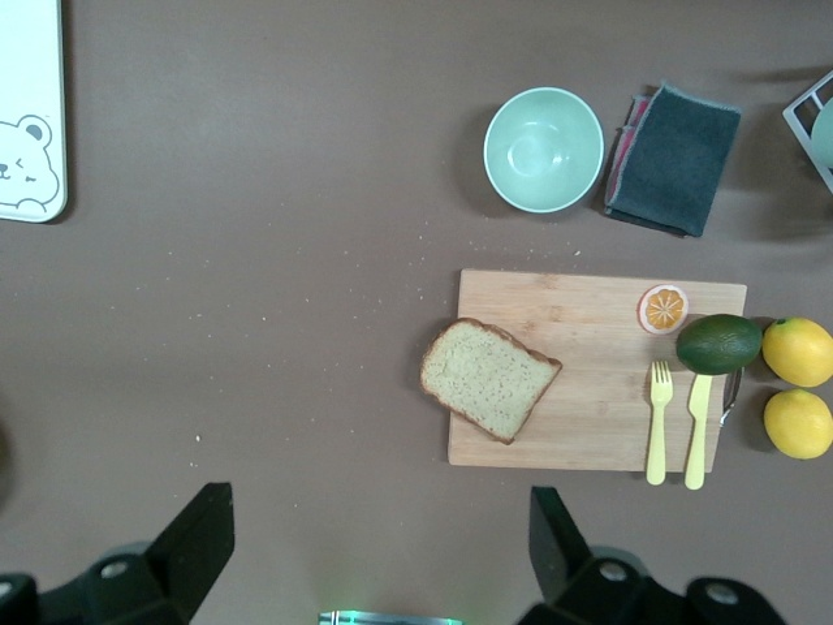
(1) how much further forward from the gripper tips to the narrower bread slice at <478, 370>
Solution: It's 40 centimeters.
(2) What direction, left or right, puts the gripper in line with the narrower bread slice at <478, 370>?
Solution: Pretty sure it's right.
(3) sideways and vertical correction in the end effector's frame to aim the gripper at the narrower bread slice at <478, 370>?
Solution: Shift 8 centimeters right and 5 centimeters down.
